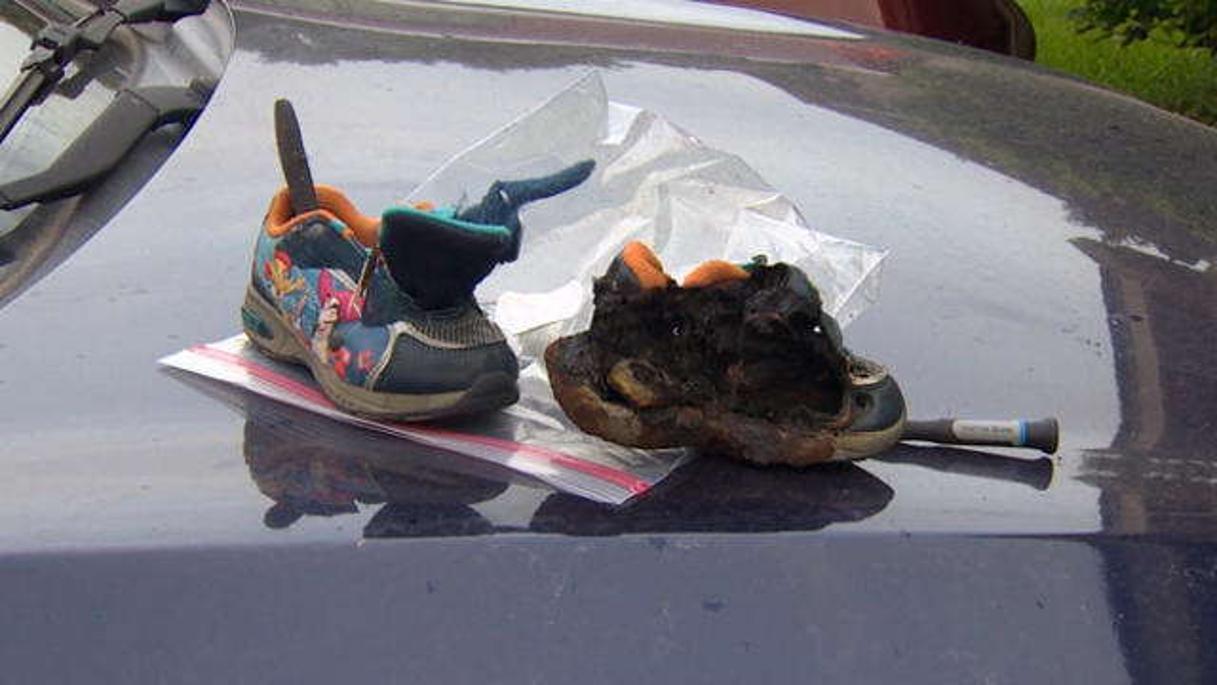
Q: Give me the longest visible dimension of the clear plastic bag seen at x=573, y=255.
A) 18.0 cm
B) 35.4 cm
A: B
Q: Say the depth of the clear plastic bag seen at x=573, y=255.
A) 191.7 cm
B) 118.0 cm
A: B
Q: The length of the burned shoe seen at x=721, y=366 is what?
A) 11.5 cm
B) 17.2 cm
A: B
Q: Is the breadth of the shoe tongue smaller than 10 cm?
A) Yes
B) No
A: A
